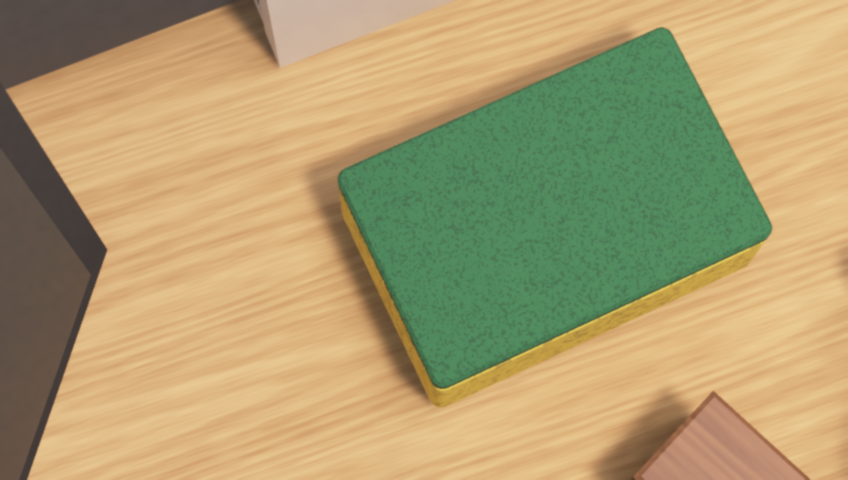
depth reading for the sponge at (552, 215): 560 millimeters
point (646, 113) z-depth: 567 millimeters
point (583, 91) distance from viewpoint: 569 millimeters
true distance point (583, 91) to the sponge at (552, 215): 37 millimeters
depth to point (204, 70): 612 millimeters
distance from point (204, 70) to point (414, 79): 63 millimeters
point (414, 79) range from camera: 612 millimeters
